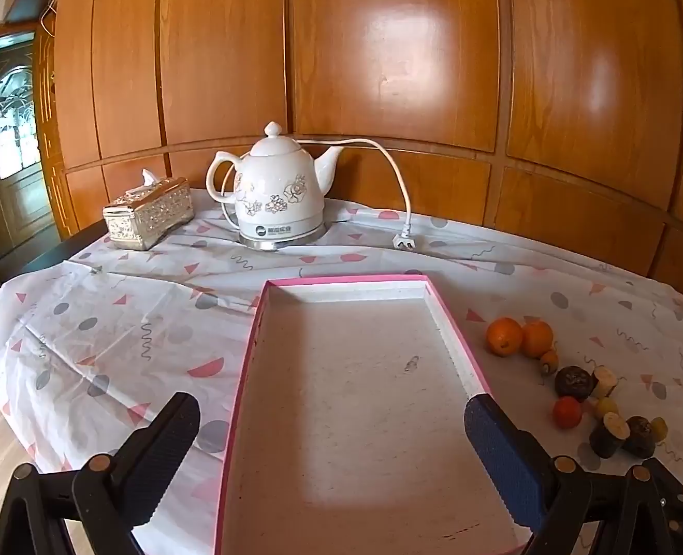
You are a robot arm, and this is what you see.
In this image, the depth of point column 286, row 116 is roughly 562 mm.
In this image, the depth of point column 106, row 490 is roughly 47 mm.
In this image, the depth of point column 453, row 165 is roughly 504 mm.
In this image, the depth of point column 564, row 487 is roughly 50 mm.
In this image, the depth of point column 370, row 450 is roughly 204 mm.
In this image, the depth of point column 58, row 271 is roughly 462 mm.
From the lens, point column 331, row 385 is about 258 mm away.
